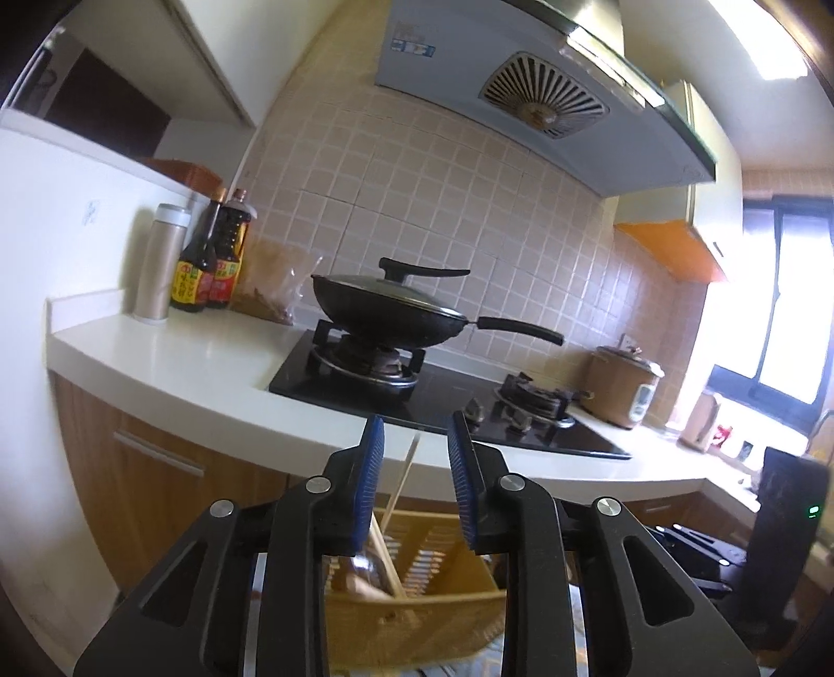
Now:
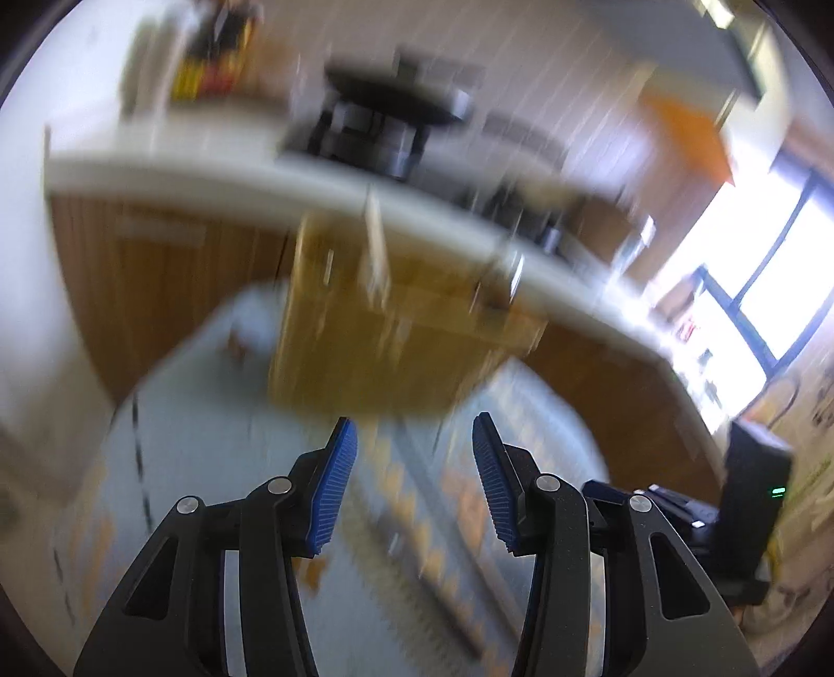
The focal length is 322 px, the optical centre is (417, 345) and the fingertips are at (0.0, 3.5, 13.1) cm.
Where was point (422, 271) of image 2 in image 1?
[429, 527]
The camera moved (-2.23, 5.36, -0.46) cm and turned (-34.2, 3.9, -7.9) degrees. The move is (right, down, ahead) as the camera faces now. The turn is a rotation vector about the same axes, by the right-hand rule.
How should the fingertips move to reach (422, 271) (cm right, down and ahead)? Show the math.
Same point in image 1: (429, 527)
Lens distortion: too large to triangulate
Estimated depth ≈ 25.4 cm
Right of the camera = (x − centre x) × depth / focal length = (422 − 417) × 25.4 / 322 = 0.4 cm
Down from the camera = (y − centre y) × depth / focal length = (271 − 345) × 25.4 / 322 = -5.8 cm
Offset = (right, down, depth) − fingertips = (0.4, -5.8, 25.4) − (0.0, 3.5, 13.1) = (0.4, -9.3, 12.3) cm
Between the fingers? no
